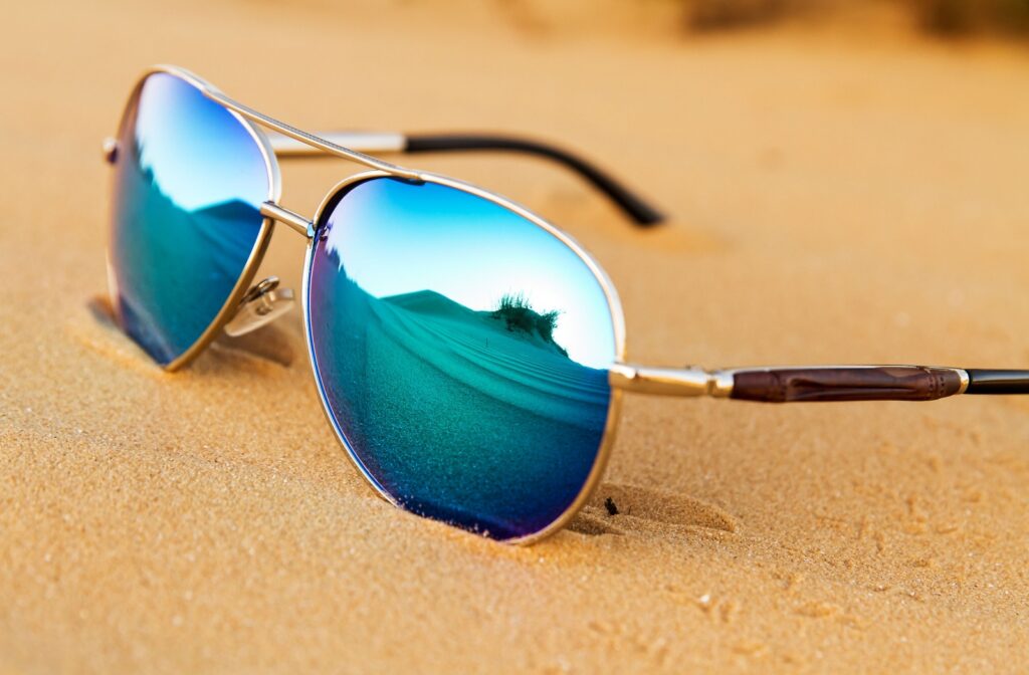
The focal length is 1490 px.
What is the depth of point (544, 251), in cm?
20.3
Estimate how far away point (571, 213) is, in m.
0.39
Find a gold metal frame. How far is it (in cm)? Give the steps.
Pixel: (305, 226)
Opposite edges: (141, 78), (614, 436)
Span in the image = √((614 − 141)² + (436 − 78)²) = 593 px
Actual span ≈ 9.3 cm
Depth = focal length × actual span ÷ span in the image = 1490 × 9.3 ÷ 593 = 23.4 cm
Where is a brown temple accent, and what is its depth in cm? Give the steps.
Pixel: (846, 384)
Opposite edges: (733, 386), (959, 382)
Span in the image = √((959 − 733)² + (386 − 382)²) = 226 px
Actual span ≈ 3.0 cm
Depth = focal length × actual span ÷ span in the image = 1490 × 3.0 ÷ 226 = 19.8 cm
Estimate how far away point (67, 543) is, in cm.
19.6
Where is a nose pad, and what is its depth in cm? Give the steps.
Pixel: (260, 306)
Opposite edges: (227, 333), (290, 288)
Span in the image = √((290 − 227)² + (333 − 288)²) = 77 px
Actual span ≈ 1.3 cm
Depth = focal length × actual span ÷ span in the image = 1490 × 1.3 ÷ 77 = 25.2 cm
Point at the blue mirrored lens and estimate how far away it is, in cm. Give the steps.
Pixel: (459, 354)
Opposite edges: (363, 184), (552, 520)
Span in the image = √((552 − 363)² + (520 − 184)²) = 386 px
Actual span ≈ 5.5 cm
Depth = focal length × actual span ÷ span in the image = 1490 × 5.5 ÷ 386 = 21.2 cm
